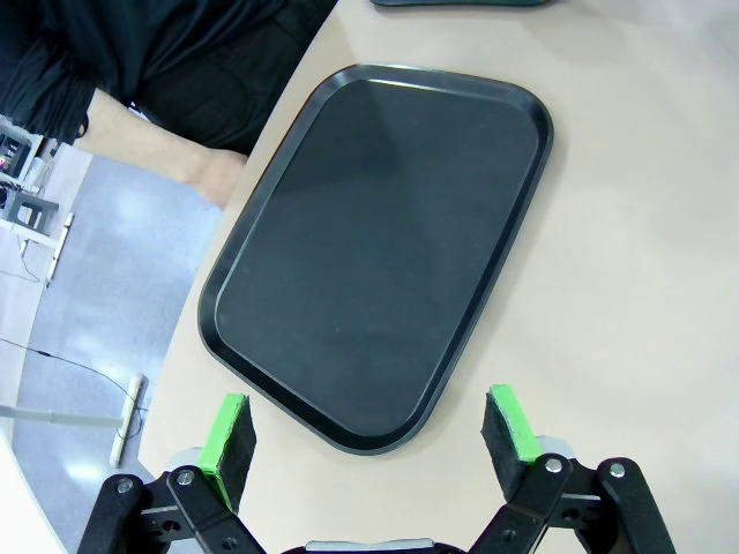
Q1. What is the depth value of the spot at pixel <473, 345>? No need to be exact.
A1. 31 centimeters

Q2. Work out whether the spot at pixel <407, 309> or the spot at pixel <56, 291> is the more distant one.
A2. The spot at pixel <56, 291>

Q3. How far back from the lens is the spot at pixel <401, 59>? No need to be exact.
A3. 41 centimeters

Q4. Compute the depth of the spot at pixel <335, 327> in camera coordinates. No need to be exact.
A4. 35 centimeters

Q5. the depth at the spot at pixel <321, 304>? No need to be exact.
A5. 36 centimeters

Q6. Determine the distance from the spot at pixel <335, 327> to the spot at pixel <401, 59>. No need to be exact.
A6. 30 centimeters

